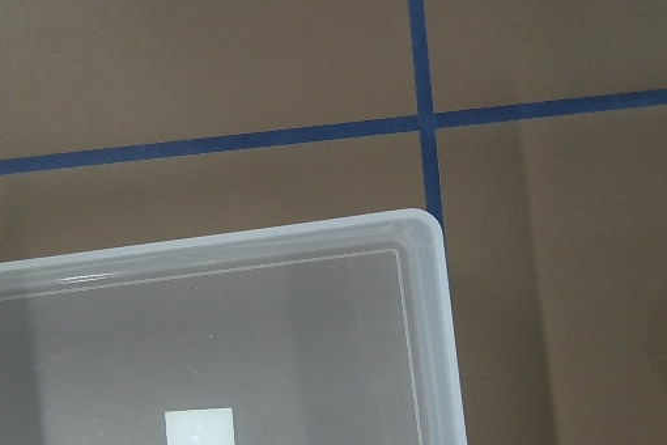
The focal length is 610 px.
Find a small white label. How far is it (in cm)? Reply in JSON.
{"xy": [199, 435], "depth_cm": 39.4}
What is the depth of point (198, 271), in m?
0.393
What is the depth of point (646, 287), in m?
0.378
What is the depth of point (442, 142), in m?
0.384
